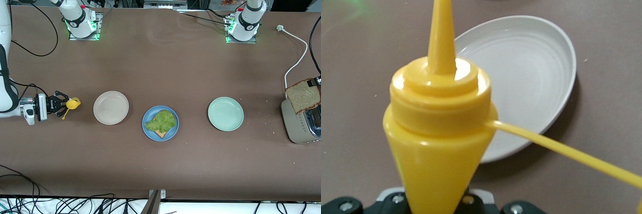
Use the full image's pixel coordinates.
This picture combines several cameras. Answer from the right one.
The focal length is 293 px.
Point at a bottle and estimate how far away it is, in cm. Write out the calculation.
Location: (438, 124)
Edges: (387, 139), (493, 105)
Apparent size = sqrt((493 - 387)**2 + (139 - 105)**2) = 111 px
Real size ~ 4.1 cm
Distance = focal length * real size / apparent size = 293 * 4.1 / 111 = 10.8 cm
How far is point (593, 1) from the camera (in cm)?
35.8
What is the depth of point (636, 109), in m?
0.249
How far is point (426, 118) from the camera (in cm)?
10.1
